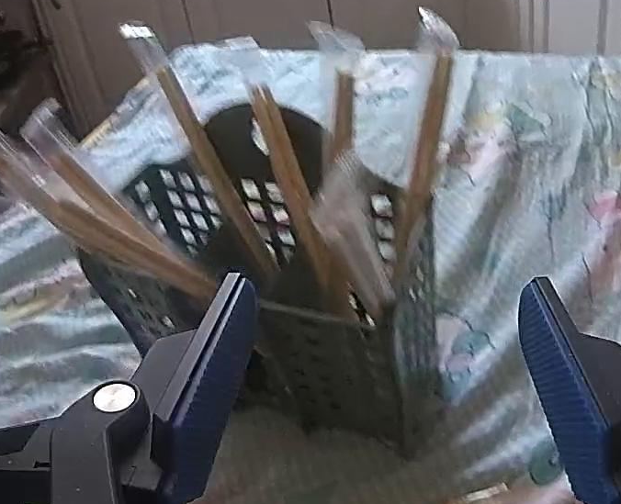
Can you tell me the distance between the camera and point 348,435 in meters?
0.306

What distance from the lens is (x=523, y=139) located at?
18.38 inches

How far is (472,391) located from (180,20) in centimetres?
147.8

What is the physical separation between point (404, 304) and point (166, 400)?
162 mm

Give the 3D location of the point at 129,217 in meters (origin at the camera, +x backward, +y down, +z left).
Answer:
(-0.247, -0.013, 0.082)

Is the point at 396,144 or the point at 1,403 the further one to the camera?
the point at 396,144

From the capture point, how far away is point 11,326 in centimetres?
41.5

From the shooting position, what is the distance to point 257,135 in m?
0.278

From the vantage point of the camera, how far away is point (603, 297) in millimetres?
331

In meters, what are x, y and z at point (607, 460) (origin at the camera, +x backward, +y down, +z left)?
(-0.069, 0.032, -0.040)

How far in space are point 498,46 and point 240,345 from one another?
59.72 inches

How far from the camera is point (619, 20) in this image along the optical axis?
2.615 ft

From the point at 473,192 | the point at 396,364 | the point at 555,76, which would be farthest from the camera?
the point at 555,76

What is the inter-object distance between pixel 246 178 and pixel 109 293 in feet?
0.337

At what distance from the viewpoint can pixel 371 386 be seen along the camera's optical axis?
26.0cm

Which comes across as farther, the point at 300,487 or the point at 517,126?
the point at 517,126

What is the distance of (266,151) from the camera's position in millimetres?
284

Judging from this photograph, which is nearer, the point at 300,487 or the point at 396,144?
the point at 300,487

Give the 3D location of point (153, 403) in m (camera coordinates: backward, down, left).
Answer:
(-0.085, 0.024, 0.025)

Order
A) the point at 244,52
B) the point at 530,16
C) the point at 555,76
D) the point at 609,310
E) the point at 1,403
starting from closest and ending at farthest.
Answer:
the point at 609,310
the point at 1,403
the point at 555,76
the point at 244,52
the point at 530,16

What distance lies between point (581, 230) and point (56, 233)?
0.441 m

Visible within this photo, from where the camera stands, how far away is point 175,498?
7.3cm

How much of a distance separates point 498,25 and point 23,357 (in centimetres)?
139.4
